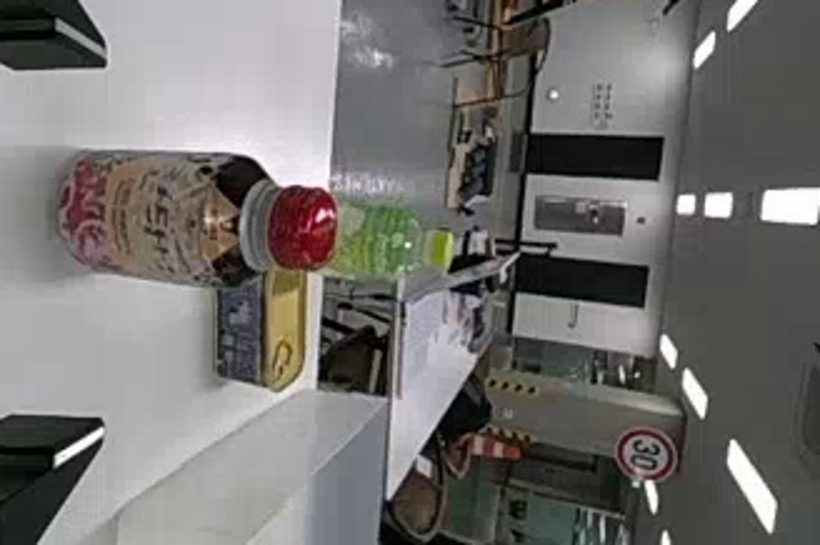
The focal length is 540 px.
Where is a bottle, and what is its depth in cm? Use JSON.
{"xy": [176, 216], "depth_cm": 22.9}
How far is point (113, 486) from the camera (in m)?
0.318
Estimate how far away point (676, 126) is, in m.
6.650
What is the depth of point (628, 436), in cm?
437.8
